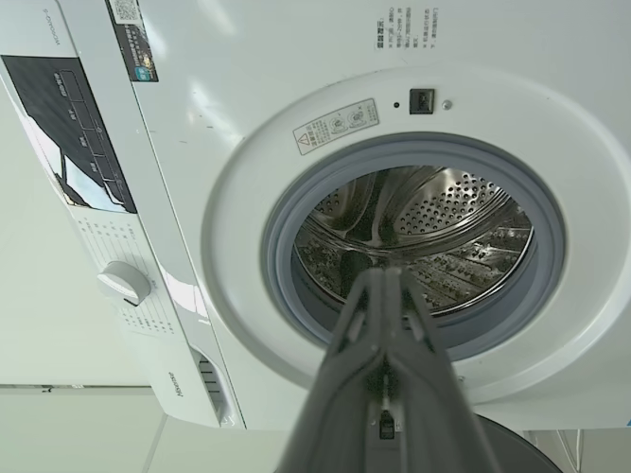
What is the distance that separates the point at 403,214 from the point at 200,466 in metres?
1.130

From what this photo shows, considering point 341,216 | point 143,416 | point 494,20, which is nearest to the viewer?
point 494,20

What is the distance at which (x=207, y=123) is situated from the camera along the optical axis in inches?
17.14

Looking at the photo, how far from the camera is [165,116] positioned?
1.441ft

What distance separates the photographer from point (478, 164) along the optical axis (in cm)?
43.9

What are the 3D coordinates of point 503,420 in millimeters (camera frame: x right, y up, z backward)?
(278, -274, -658)

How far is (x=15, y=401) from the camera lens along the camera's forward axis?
2.100 meters

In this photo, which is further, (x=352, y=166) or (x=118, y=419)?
(x=118, y=419)

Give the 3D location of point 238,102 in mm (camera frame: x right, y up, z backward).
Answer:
(-64, 114, -417)

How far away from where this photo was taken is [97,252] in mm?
558

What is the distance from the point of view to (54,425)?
193.8 centimetres

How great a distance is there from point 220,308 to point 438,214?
1.673 ft

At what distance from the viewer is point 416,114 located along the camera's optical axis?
0.421 meters

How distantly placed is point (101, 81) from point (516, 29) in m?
0.346

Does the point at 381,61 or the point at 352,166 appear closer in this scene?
the point at 381,61

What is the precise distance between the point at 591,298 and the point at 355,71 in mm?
389

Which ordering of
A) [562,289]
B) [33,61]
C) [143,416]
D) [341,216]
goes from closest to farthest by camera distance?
[33,61] < [562,289] < [341,216] < [143,416]

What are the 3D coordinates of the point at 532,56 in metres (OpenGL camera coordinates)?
(0.171, 0.144, -0.360)

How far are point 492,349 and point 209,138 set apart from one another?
0.436m

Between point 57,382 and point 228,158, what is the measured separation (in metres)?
2.017

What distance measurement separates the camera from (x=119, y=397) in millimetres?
1947

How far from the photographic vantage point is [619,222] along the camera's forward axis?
1.501 feet

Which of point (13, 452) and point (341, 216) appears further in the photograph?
point (13, 452)
